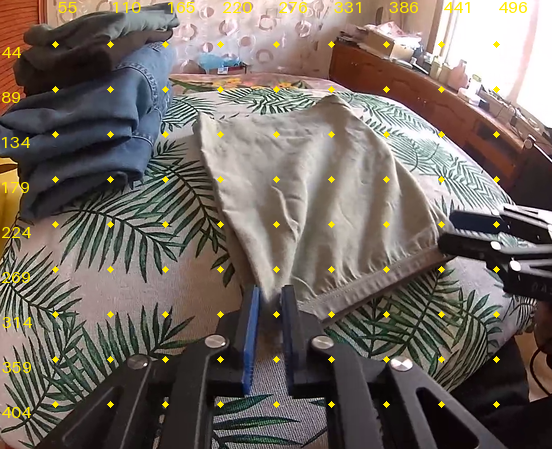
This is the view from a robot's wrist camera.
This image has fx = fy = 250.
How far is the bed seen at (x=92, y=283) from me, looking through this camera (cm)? 14.2 cm
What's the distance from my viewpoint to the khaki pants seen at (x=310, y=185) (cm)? 20.7 cm
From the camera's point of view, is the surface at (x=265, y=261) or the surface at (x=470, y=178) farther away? the surface at (x=470, y=178)
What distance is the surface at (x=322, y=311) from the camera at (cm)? 14.1 cm
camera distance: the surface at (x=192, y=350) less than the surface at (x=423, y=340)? yes
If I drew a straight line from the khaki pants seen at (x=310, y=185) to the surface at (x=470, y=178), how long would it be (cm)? 30.2 cm
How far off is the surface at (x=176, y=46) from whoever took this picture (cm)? 156.4 cm
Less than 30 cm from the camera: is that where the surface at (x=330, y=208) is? yes
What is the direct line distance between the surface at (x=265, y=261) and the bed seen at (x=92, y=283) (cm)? 12.5 cm
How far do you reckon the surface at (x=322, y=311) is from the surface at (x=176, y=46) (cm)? 220.5 cm
